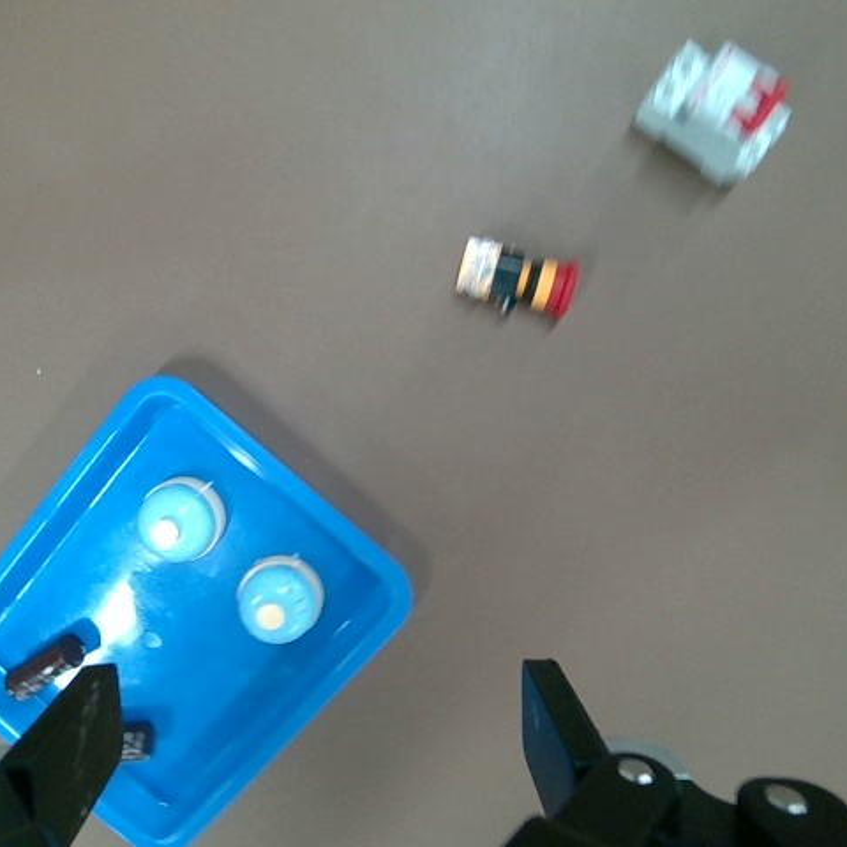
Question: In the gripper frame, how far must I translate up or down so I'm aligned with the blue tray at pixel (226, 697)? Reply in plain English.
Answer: Viewed through the wrist-mounted camera, the blue tray at pixel (226, 697) is displaced vertically from the gripper's boresight by 20.7 cm down.

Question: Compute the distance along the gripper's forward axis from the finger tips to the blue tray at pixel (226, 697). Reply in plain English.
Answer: The forward distance from the fingertips along the gripper's pointing direction to the blue tray at pixel (226, 697) is 37.2 cm.

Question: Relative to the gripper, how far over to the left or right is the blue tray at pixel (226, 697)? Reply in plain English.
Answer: The lateral offset of the blue tray at pixel (226, 697) from the gripper fingertips is 9.9 cm left.

